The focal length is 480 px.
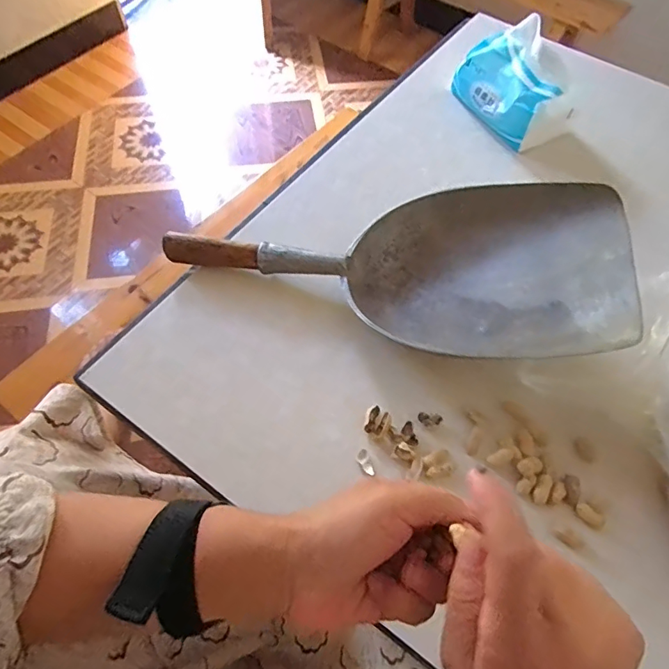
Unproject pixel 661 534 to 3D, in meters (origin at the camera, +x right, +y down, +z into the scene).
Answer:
(0.254, 0.155, 0.370)

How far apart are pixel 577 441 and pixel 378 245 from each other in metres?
0.257

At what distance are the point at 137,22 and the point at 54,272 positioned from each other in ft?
3.697

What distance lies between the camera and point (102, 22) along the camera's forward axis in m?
1.682

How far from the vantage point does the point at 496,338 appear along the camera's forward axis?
426 millimetres

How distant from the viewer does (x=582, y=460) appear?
1.325ft

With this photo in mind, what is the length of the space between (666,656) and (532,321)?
26.2cm

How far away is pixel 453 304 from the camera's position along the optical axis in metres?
0.462

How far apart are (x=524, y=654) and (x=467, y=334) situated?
283mm

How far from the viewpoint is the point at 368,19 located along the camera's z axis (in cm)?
161.6

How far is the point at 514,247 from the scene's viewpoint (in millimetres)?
464

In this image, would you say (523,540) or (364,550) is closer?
(523,540)

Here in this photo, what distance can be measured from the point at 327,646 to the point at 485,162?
617 millimetres

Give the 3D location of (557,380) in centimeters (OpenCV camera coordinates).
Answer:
(20.3, 4.2, 43.3)

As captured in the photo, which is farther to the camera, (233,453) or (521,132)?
(521,132)

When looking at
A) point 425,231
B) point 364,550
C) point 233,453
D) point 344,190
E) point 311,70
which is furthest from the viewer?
point 311,70

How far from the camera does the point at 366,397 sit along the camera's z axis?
0.421m

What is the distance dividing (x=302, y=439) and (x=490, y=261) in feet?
0.822

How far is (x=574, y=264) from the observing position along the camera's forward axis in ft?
1.406

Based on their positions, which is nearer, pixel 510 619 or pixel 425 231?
pixel 510 619

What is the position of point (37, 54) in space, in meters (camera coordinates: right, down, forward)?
(-0.956, -0.902, 1.532)

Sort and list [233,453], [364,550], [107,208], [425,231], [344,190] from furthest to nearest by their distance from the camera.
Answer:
[107,208], [344,190], [425,231], [233,453], [364,550]

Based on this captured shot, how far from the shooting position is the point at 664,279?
1.336 feet
